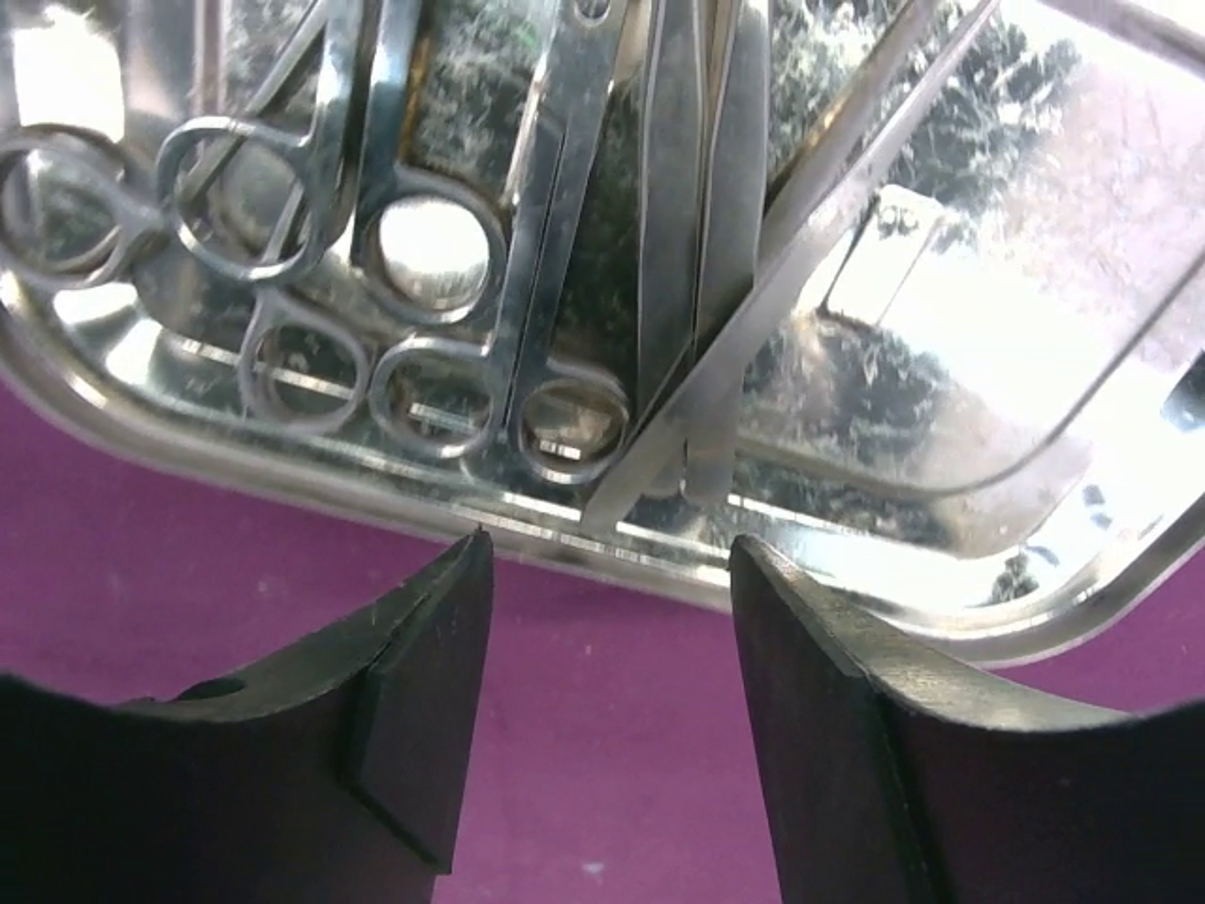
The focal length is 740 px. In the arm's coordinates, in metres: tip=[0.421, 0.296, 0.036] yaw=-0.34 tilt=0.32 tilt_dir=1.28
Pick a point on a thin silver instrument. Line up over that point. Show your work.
Thin silver instrument: at (784, 272)
Where the gripper would land: (612, 507)
Offset right in the picture ≈ 0.031 m
Offset up in the picture ≈ 0.053 m
Picture right, in the arm's axes = (cos(yaw), sin(yaw)) = (cos(-0.34), sin(-0.34)) = (0.943, -0.333)
Picture up, in the arm's axes = (-sin(yaw), cos(yaw)) = (0.333, 0.943)
Move = offset right * picture right + offset up * picture up = 0.031 * (0.943, -0.333) + 0.053 * (0.333, 0.943) = (0.047, 0.040) m
Goal = tip + move = (0.421, 0.296) + (0.047, 0.040) = (0.468, 0.336) m
Length of the move = sqrt(0.047^2 + 0.040^2) = 0.062 m
Lined up before the move (within 0.02 m)? 0.062 >= 0.02, so no
